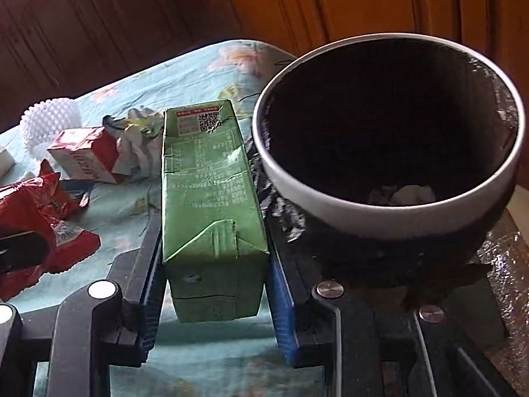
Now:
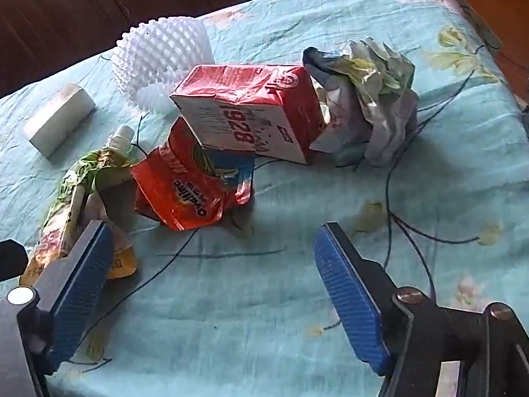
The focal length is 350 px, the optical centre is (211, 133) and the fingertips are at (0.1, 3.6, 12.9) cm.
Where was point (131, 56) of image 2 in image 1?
[29, 126]
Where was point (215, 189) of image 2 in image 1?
[67, 201]
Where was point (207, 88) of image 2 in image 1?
[63, 143]
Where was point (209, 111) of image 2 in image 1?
[67, 157]
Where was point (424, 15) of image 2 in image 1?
[220, 79]
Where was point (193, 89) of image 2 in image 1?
[56, 144]
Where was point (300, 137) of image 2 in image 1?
[107, 167]
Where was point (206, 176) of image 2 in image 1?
[60, 195]
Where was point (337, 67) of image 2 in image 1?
[120, 125]
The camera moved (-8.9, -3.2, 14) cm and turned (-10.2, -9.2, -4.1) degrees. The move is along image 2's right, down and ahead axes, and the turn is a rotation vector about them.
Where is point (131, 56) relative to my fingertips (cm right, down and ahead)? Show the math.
In image 1: (29, 126)
Lens distortion: too large to triangulate
Estimated depth ≈ 25.7 cm
Right of the camera ≈ -6.1 cm
Down from the camera ≈ -5.9 cm
Offset = (right, down, depth) − fingertips = (-6.1, -5.9, 25.7) − (0.1, 3.6, 12.9) = (-6.2, -9.5, 12.8) cm
Is that point where the fingertips would close? no
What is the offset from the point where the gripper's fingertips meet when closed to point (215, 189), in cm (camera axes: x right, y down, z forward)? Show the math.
In image 1: (67, 201)
Lens distortion: too large to triangulate
Estimated depth ≈ 19.0 cm
Right of the camera = (x − centre x) × depth / focal length = (215 − 211) × 19.0 / 350 = 0.2 cm
Down from the camera = (y − centre y) × depth / focal length = (189 − 133) × 19.0 / 350 = 3.0 cm
Offset = (right, down, depth) − fingertips = (0.2, 3.0, 19.0) − (0.1, 3.6, 12.9) = (0.1, -0.6, 6.1) cm
Is that point where the fingertips would close? no
